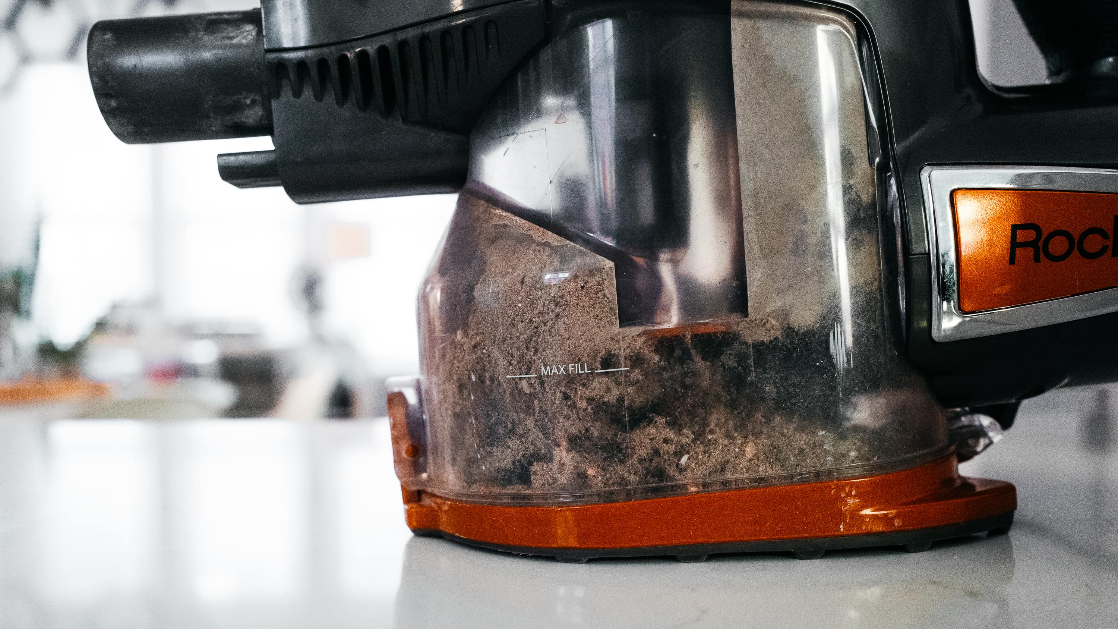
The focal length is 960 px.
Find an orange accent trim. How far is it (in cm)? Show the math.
Pixel: (732, 514)
Edges: (410, 527), (1014, 496)
Size in pixels = sqrt((1014 - 410)**2 + (527 - 496)**2) = 605 px
Actual size ~ 12.5 cm
Distance from the camera = focal length * actual size / size in pixels = 960 * 12.5 / 605 = 19.8 cm
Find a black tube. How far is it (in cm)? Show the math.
Pixel: (182, 76)
Edges: (91, 74), (265, 81)
Size in pixels = sqrt((265 - 91)**2 + (81 - 74)**2) = 174 px
Actual size ~ 4.1 cm
Distance from the camera = focal length * actual size / size in pixels = 960 * 4.1 / 174 = 22.6 cm
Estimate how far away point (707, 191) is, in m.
0.200
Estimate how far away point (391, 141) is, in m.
0.226
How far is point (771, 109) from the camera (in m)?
0.202
